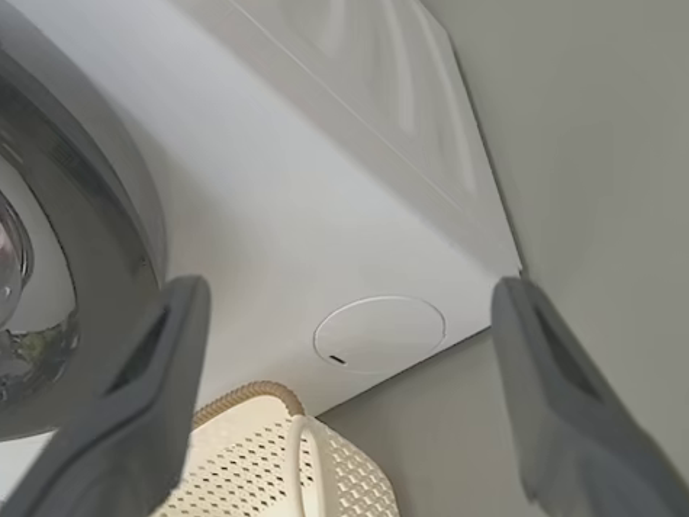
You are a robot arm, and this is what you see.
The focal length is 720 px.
Which is nearest the camera out of pixel (135, 28) and pixel (646, 234)?
pixel (135, 28)

From this vantage point, how far off is pixel (392, 404)? A rough figure will do. Don't use digits.
sixty-five centimetres

Distance of pixel (609, 355) from the lens? A rough figure will do. Don't use digits.
fifty-three centimetres

If I drew a straight line from pixel (260, 404) to pixel (470, 47), how long would it be? A rough figure will do. Don't use digits.
forty-seven centimetres

What's the range from the camera to pixel (260, 404)? A rough figure will do. Don't use digits.
fifty-eight centimetres

Distance of pixel (135, 28) relative to pixel (646, 234)? A rough figure will do. Don't use digits.
forty centimetres

